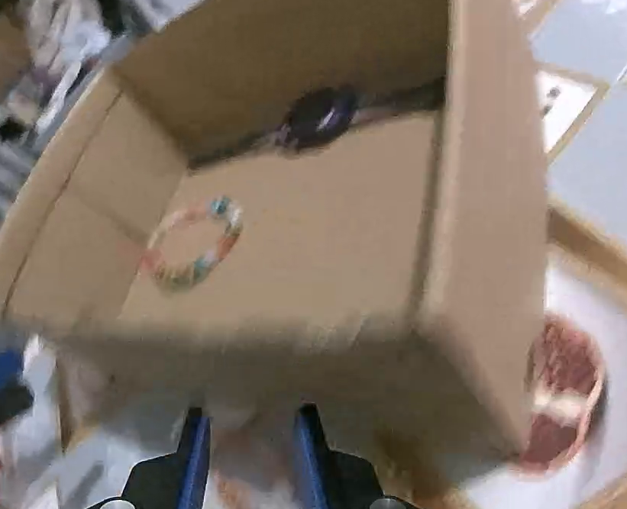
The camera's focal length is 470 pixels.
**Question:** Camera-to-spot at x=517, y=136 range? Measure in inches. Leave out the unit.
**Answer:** 5.6

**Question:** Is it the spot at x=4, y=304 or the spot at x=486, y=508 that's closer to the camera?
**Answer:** spot at x=486, y=508

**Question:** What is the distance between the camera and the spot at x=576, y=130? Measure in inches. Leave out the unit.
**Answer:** 7.5

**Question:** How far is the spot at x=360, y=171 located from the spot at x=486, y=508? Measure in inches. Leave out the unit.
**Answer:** 7.1

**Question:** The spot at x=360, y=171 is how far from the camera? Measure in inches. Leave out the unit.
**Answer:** 10.1

